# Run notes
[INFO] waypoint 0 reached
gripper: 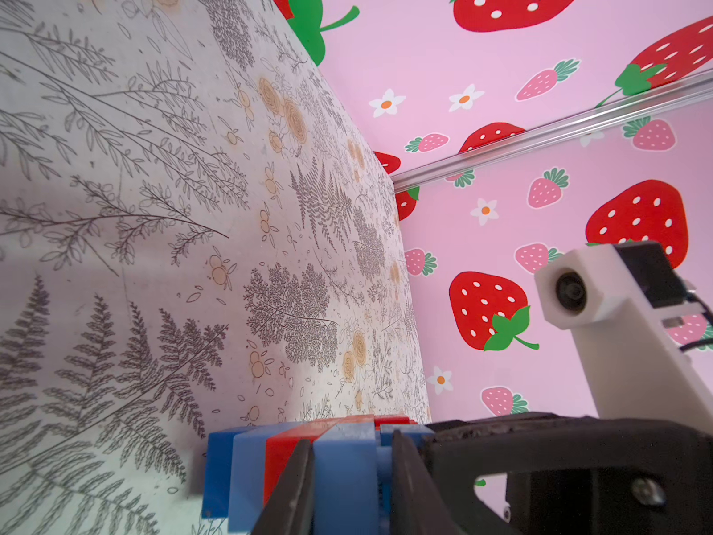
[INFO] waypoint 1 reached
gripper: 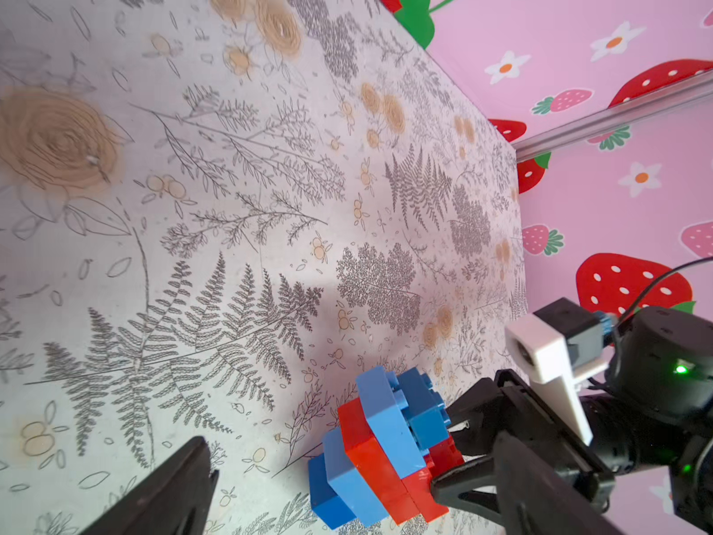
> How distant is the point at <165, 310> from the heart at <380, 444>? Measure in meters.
0.141
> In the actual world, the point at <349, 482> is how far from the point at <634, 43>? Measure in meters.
0.691
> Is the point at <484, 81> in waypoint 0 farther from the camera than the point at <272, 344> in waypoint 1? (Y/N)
Y.
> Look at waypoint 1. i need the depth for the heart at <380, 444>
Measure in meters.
0.173
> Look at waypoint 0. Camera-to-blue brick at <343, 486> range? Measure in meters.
0.076
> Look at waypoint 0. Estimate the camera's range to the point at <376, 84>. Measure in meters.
0.501
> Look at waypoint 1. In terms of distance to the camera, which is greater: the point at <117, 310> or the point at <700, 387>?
point at <700, 387>
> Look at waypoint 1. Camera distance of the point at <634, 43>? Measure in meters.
0.474
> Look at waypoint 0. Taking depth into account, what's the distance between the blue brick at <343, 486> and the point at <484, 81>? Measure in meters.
0.631
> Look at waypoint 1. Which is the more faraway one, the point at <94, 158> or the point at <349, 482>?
point at <349, 482>
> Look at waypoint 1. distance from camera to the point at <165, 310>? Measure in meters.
0.162
